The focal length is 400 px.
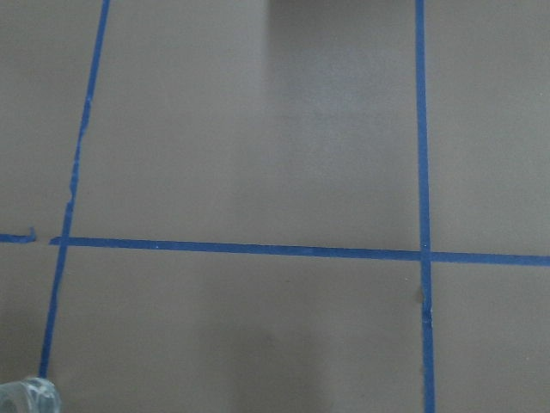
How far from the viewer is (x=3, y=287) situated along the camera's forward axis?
45.6cm

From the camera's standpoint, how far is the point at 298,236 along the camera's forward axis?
0.430 meters

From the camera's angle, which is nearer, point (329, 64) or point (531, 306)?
point (531, 306)

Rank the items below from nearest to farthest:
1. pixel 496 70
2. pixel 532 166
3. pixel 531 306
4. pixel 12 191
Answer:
pixel 531 306, pixel 532 166, pixel 496 70, pixel 12 191

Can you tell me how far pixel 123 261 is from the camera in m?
0.446

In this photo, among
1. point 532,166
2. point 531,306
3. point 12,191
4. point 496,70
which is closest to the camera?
point 531,306

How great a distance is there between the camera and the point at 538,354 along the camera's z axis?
1.244ft

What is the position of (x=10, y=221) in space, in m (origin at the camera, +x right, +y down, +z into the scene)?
(-0.317, 0.019, 0.473)

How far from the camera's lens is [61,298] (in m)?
0.445

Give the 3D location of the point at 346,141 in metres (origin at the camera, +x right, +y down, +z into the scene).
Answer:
(0.080, -0.072, 0.447)

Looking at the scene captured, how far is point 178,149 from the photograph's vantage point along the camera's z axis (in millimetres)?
468

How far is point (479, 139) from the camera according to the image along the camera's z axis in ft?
1.412

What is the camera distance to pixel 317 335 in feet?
1.330

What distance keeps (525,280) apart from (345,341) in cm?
18.9

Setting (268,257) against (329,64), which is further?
(329,64)

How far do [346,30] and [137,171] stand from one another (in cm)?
30.0

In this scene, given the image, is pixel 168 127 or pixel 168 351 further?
pixel 168 127

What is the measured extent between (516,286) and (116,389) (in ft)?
1.388

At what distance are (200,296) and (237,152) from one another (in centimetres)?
16.6

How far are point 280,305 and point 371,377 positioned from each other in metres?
0.113

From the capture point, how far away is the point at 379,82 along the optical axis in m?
0.458

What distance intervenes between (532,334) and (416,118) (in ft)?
0.812

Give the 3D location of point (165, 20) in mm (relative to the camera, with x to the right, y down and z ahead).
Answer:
(-142, -238, 510)
